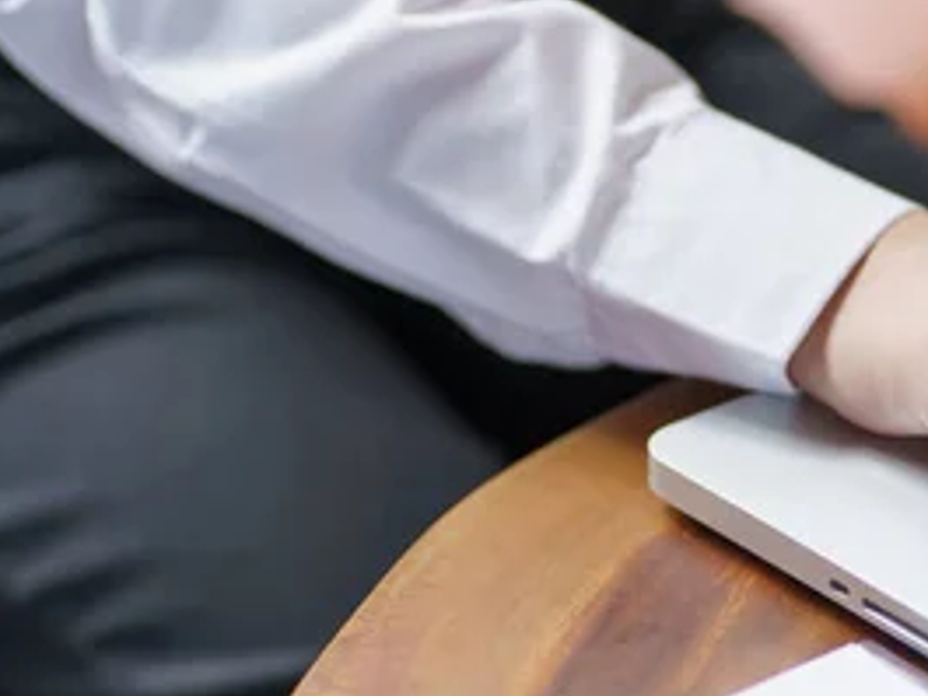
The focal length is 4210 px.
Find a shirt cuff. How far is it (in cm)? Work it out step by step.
Location: (730, 253)
Edge pixels: (597, 344), (849, 173)
Size in the image = √((849 - 597)² + (344 - 173)²) = 305 px
True size ≈ 8.7 cm
Depth = focal length · true size / size in the image = 4210 · 8.7 / 305 = 120.1 cm
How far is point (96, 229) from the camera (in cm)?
132.7
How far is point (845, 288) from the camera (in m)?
1.18
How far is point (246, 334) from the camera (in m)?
1.29
